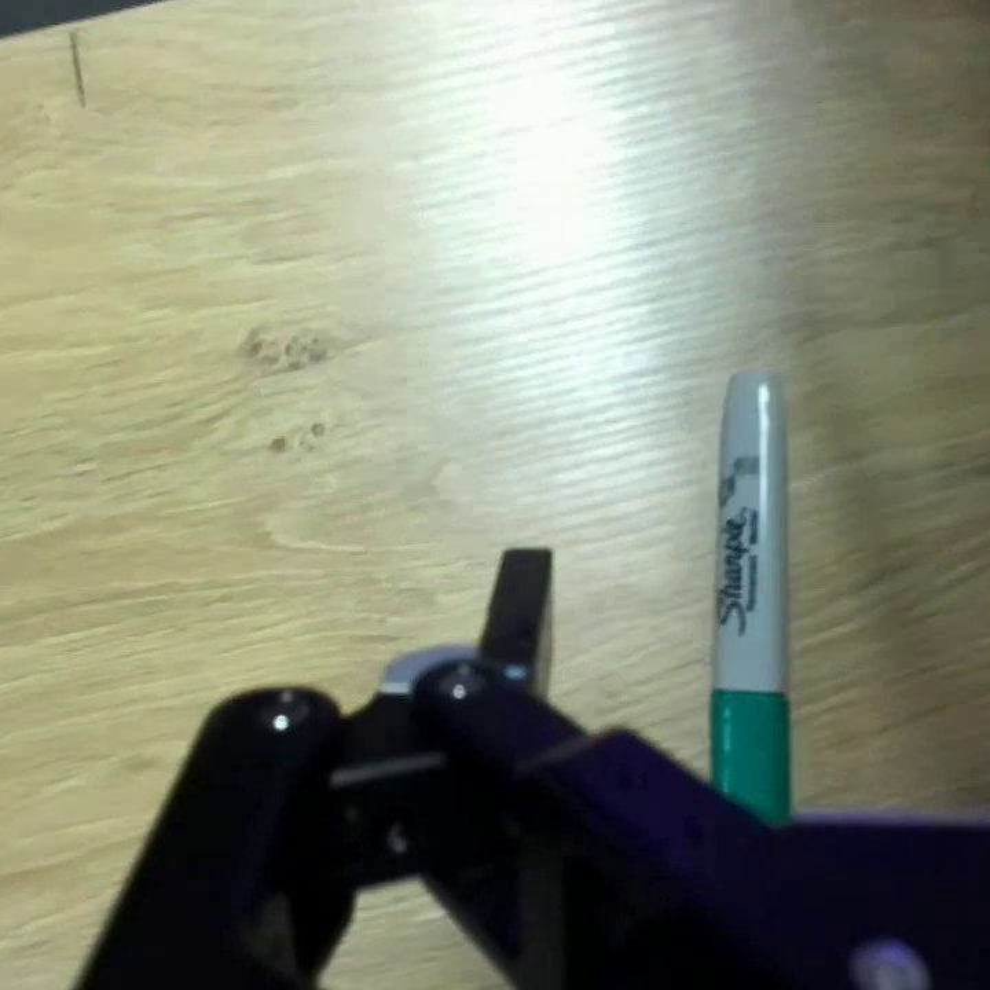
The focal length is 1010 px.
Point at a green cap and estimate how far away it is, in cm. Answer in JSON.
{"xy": [751, 748], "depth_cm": 26.5}
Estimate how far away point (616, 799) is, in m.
0.090
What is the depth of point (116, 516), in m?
0.289
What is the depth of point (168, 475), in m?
0.290
